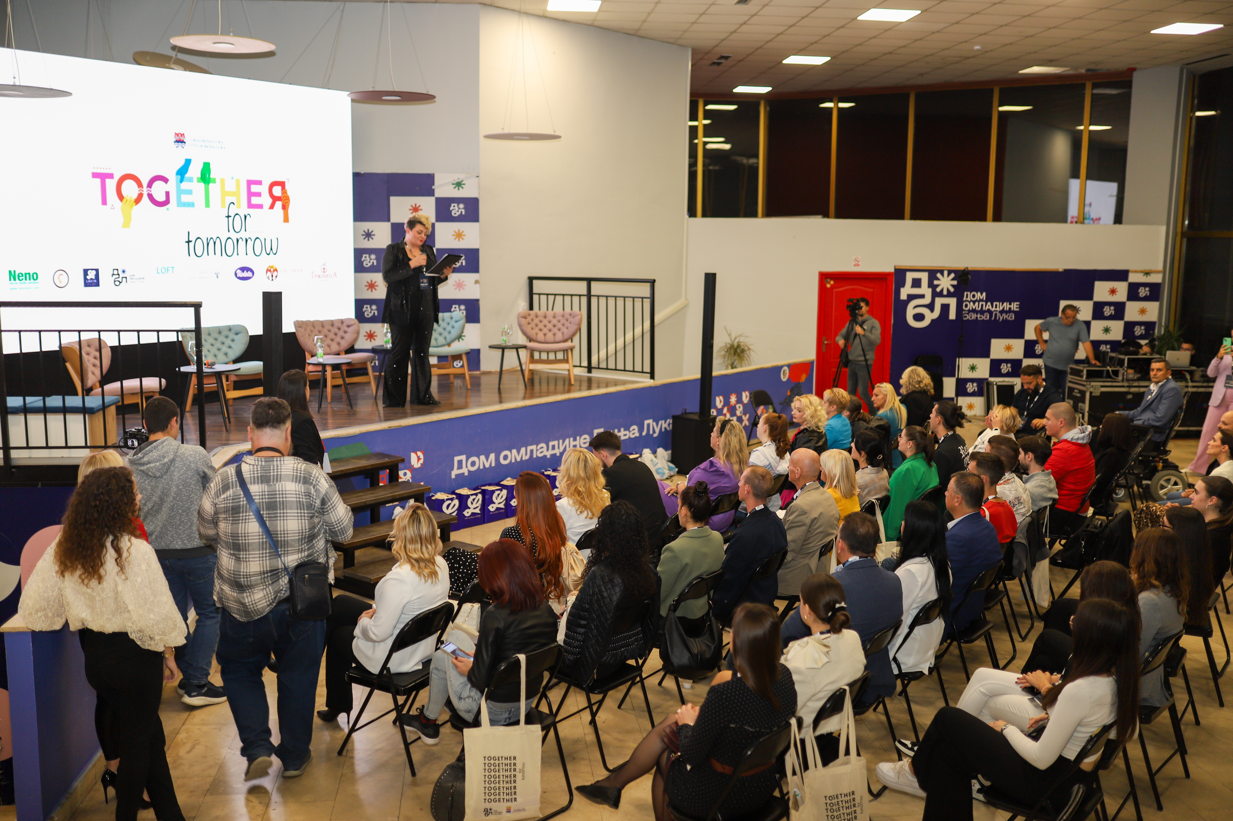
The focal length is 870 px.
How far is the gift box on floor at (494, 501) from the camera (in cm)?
721.1
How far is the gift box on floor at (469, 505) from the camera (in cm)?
700.4
